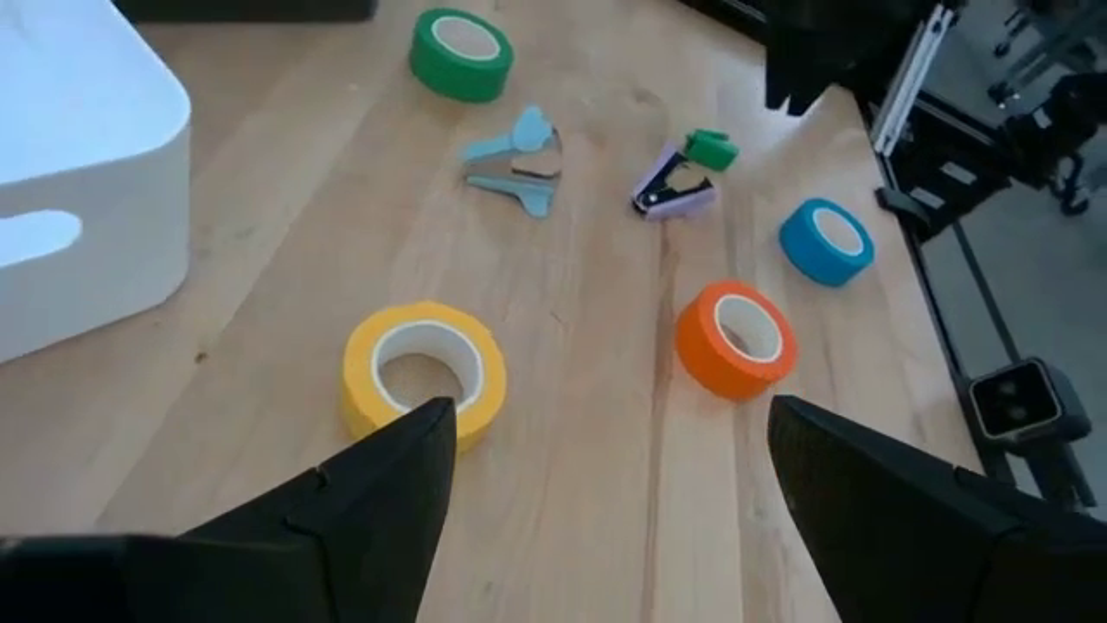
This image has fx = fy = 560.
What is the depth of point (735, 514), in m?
0.256
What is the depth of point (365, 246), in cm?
26.2
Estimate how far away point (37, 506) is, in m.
0.166
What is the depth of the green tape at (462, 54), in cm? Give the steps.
Actual span ≈ 5.9 cm
Opposite edges: (414, 40), (508, 71)
Span in pixels = sqrt((508 - 414)^2 + (71 - 40)^2) = 99 px
Distance = focal length * actual span / span in pixels = 560 * 5.9 / 99 = 33.4 cm
